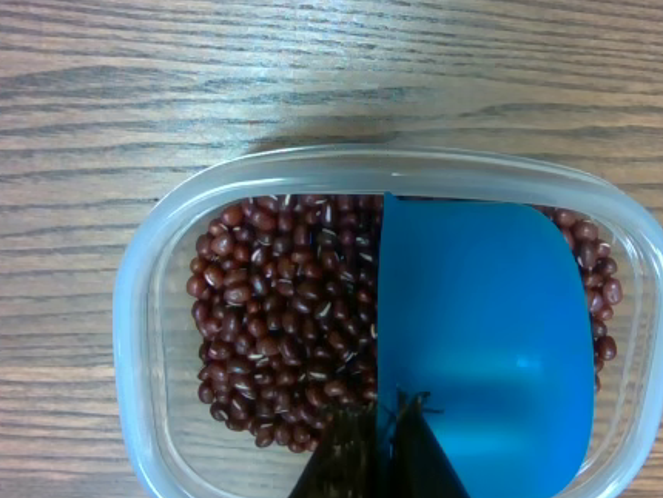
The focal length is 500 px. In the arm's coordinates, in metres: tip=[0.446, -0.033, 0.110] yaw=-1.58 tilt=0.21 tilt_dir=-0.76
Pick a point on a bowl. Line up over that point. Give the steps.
Bowl: pixel (247, 478)
Spot straight below the gripper: (362, 304)
Error right in the picture: about -0.050 m
Error up in the picture: about -0.104 m
Picture right, in the arm's axes = (cos(yaw), sin(yaw)) = (cos(-1.58), sin(-1.58)) = (-0.009, -1.000)
Picture up, in the arm's axes = (-sin(yaw), cos(yaw)) = (1.000, -0.009)
Move = error right * picture right + error up * picture up = -0.050 * (-0.009, -1.000) + (-0.104) * (1.000, -0.009) = (-0.104, 0.051) m
New position = tip + move = (0.446, -0.033) + (-0.104, 0.051) = (0.342, 0.018) m
Length of the move = sqrt((-0.104)^2 + 0.051^2) = 0.116 m
Already lined up (within 0.02 m)? 0.116 >= 0.02, so no
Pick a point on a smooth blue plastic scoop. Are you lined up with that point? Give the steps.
Smooth blue plastic scoop: pixel (483, 312)
Spot straight below the gripper: (362, 304)
Error right in the picture: about 0.027 m
Error up in the picture: about 0.010 m
Picture right, in the arm's axes = (cos(yaw), sin(yaw)) = (cos(-1.58), sin(-1.58)) = (-0.009, -1.000)
Picture up, in the arm's axes = (-sin(yaw), cos(yaw)) = (1.000, -0.009)
Move = error right * picture right + error up * picture up = 0.027 * (-0.009, -1.000) + 0.010 * (1.000, -0.009) = (0.010, -0.027) m
New position = tip + move = (0.446, -0.033) + (0.010, -0.027) = (0.456, -0.060) m
Length of the move = sqrt(0.010^2 + (-0.027)^2) = 0.029 m
Lined up (within 0.02 m)? 0.029 >= 0.02, so no
